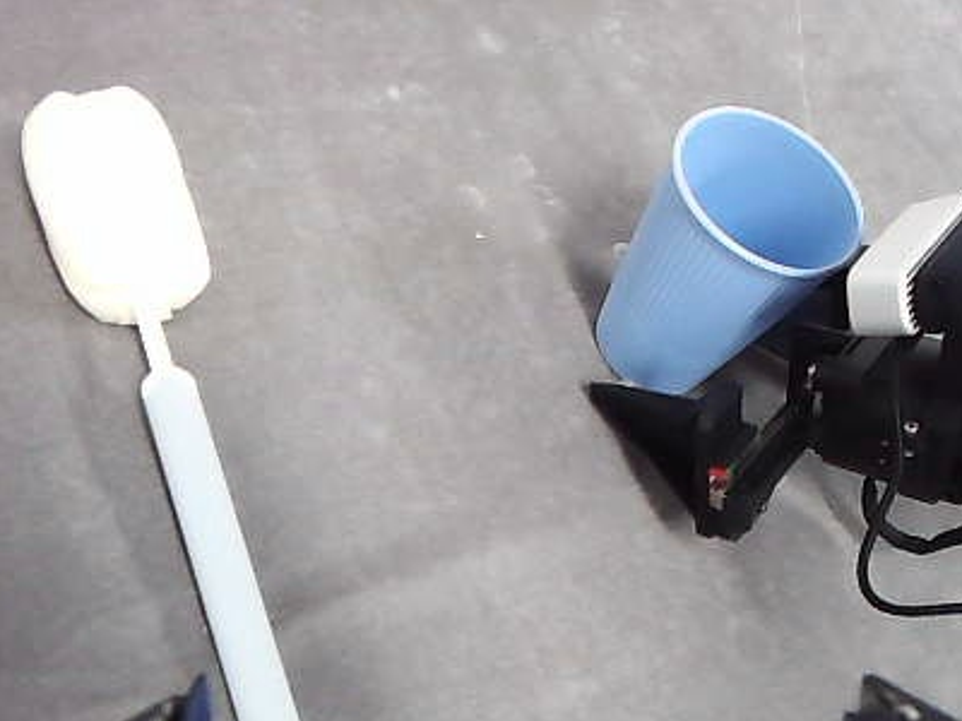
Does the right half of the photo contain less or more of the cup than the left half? more
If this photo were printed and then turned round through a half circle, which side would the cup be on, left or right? left
